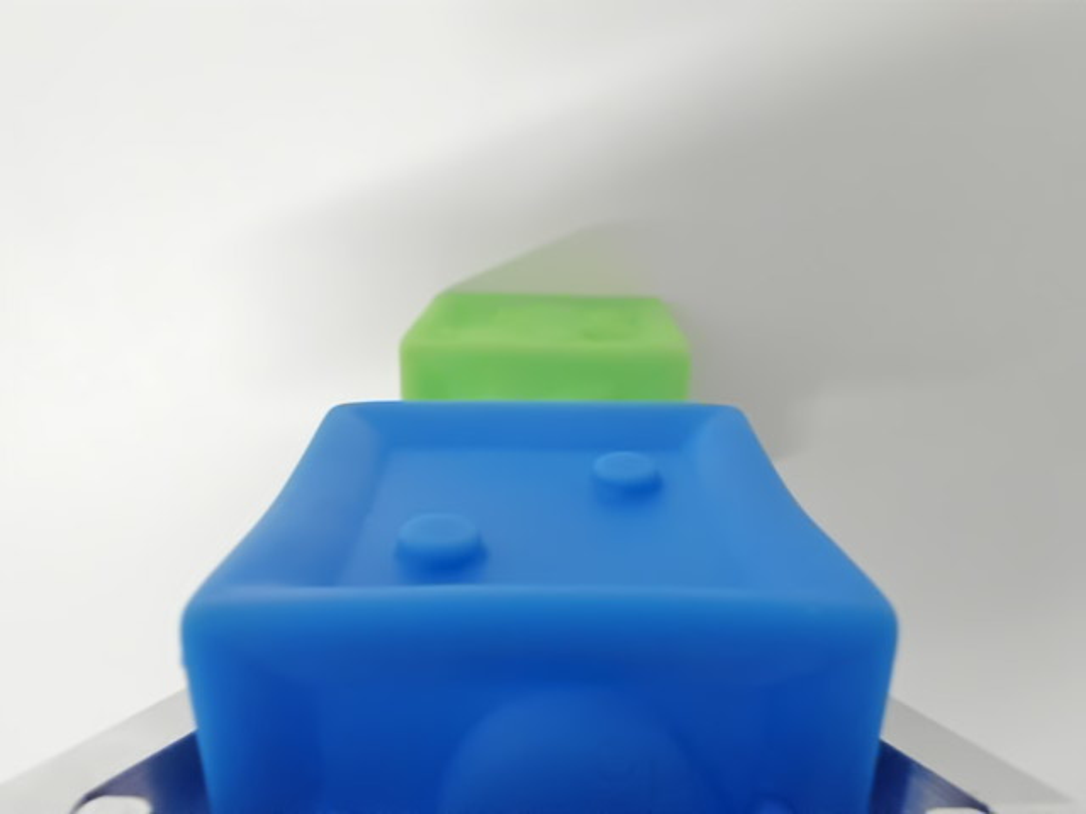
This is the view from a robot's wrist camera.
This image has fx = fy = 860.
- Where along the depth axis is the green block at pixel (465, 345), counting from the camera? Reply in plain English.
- From the viewpoint of this photo, the green block at pixel (465, 345) is 6.0 inches away.
